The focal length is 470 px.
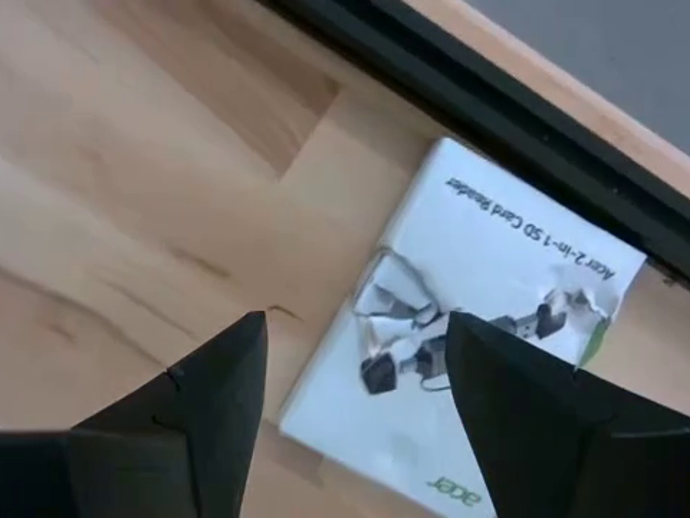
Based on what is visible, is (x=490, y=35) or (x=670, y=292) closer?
(x=490, y=35)

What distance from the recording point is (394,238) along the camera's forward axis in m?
0.166

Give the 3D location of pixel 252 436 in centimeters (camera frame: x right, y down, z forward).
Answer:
(-1.8, 3.4, 8.9)

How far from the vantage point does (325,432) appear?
166mm

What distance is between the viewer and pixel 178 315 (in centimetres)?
17.1

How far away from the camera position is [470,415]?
0.337ft

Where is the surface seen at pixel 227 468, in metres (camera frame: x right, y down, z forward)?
(-0.019, 0.033, 0.074)

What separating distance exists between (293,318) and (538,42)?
139 mm

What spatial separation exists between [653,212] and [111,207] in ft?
0.646

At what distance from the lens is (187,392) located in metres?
0.066

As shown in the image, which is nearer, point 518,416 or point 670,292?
point 518,416

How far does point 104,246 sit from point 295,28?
0.349ft

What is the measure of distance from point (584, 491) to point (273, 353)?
12.5 cm

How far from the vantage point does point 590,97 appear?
0.180m

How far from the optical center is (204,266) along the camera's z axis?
17.1 centimetres

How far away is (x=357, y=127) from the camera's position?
17.5 centimetres

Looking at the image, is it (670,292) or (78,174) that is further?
(670,292)

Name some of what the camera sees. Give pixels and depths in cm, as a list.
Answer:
- card (496,266): 16.9 cm
- black frame rail (554,158): 16.9 cm
